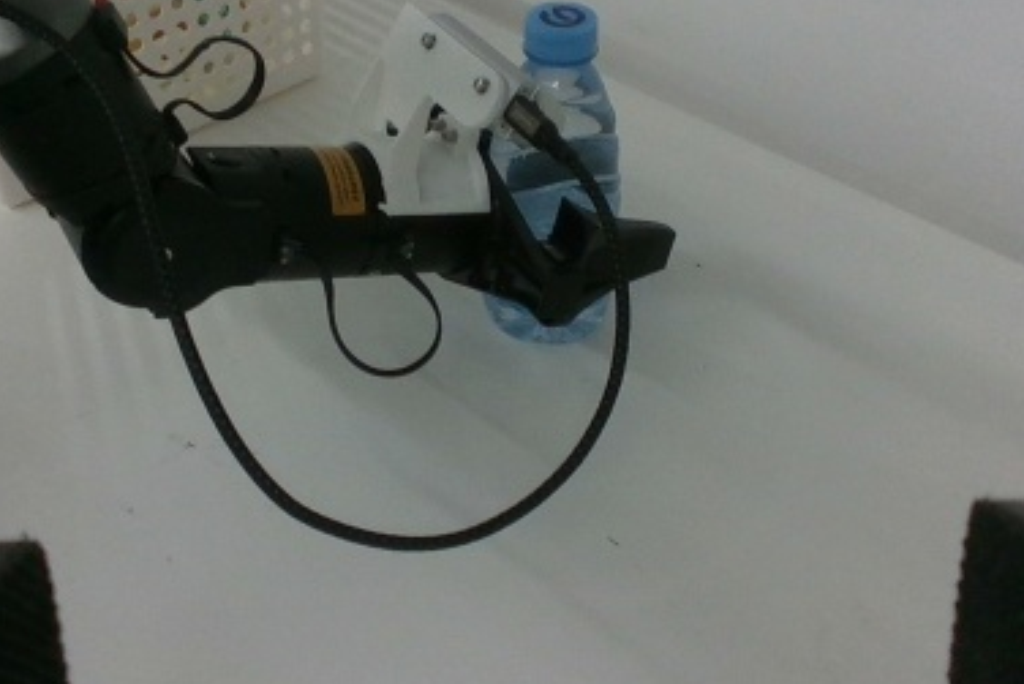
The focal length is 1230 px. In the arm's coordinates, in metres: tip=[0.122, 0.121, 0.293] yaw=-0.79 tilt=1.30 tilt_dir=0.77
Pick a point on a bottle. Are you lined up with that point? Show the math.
Bottle: at (565, 115)
Where the gripper would land if lowered vertically: below the image
Offset right in the image ≈ 0.040 m
Offset up in the image ≈ 0.405 m
Image right, in the arm's axes = (cos(yaw), sin(yaw)) = (cos(-0.79), sin(-0.79)) = (0.704, -0.710)
Image up, in the arm's axes = (-sin(yaw), cos(yaw)) = (0.710, 0.704)
Move = offset right * image right + offset up * image up = 0.040 * (0.704, -0.710) + 0.405 * (0.710, 0.704) = (0.316, 0.257) m
New position = tip + move = (0.122, 0.121) + (0.316, 0.257) = (0.438, 0.378) m
Distance to move = sqrt(0.316^2 + 0.257^2) = 0.407 m
Lined up (within 0.02 m)? 0.407 >= 0.02, so no
